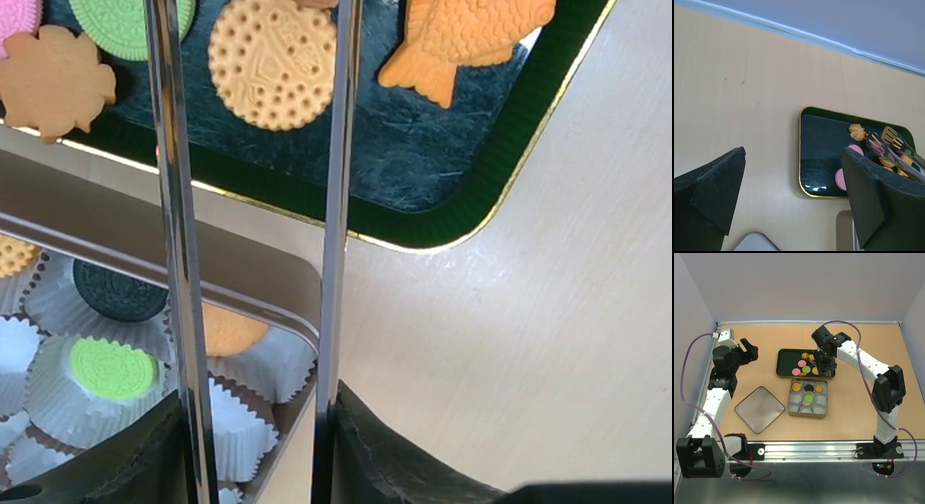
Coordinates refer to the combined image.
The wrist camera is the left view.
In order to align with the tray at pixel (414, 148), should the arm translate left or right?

right

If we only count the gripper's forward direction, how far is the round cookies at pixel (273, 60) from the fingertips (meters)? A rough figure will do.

0.11 meters

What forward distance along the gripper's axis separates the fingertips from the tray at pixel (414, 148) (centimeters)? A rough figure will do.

11 centimeters

